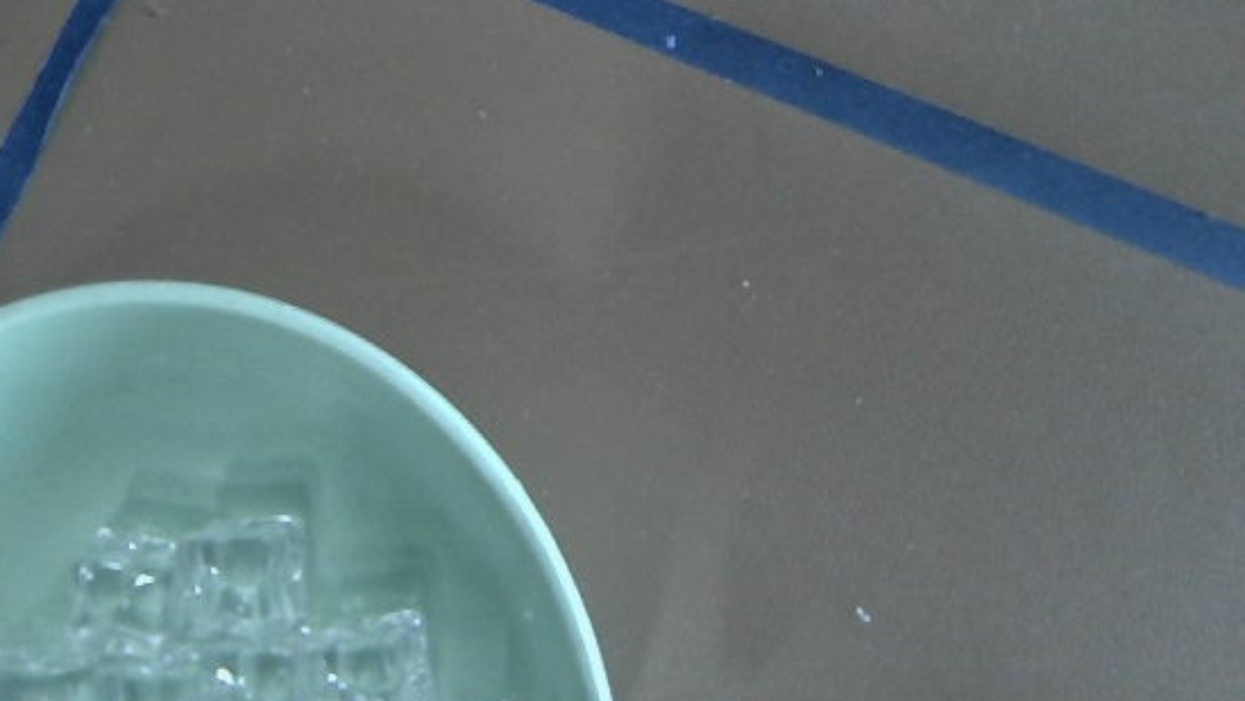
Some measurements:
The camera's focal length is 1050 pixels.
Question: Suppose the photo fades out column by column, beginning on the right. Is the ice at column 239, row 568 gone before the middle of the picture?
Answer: No.

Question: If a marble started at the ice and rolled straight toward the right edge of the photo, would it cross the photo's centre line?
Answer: Yes.

